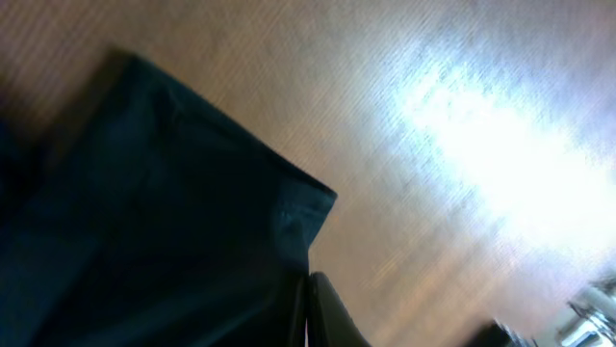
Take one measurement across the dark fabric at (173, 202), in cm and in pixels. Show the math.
Physical size: about 15.6 cm
Edge pixels: (27, 202), (333, 202)
Apparent size = 333 - 27 = 306 px
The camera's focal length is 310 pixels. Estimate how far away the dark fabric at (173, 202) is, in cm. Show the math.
Depth = focal length * physical size / apparent size = 310 * 15.6 / 306 = 15.8 cm
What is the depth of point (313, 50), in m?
0.156
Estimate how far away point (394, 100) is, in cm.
17.5
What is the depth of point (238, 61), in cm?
15.0
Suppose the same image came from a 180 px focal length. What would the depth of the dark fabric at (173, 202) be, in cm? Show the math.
Depth = focal length * physical size / apparent size = 180 * 15.6 / 306 = 9.2 cm
